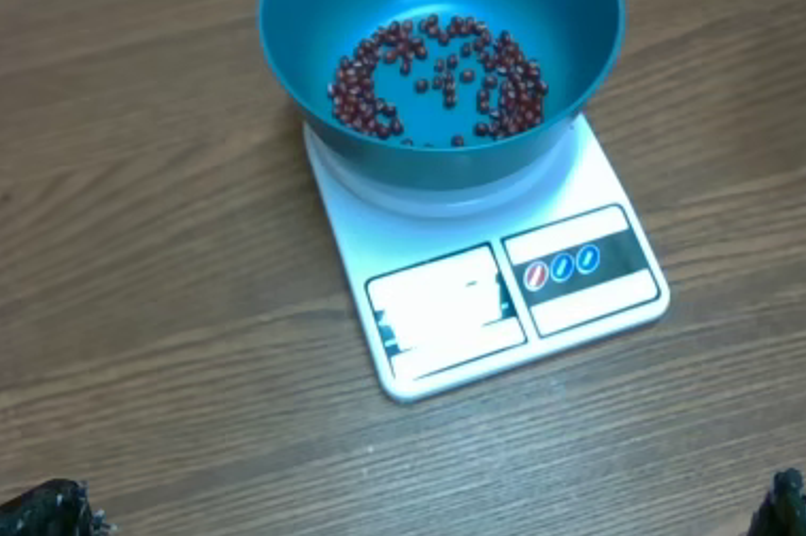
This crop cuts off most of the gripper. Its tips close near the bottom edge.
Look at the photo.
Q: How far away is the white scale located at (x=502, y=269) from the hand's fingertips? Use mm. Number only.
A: 259
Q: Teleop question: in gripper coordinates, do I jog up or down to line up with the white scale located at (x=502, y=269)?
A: down
